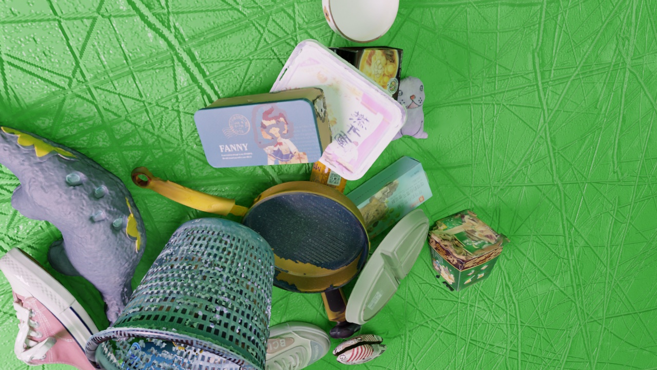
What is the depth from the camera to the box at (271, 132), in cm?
62.9
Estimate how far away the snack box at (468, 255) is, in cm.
91.3
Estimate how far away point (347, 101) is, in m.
0.624
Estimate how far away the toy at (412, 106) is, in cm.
78.3
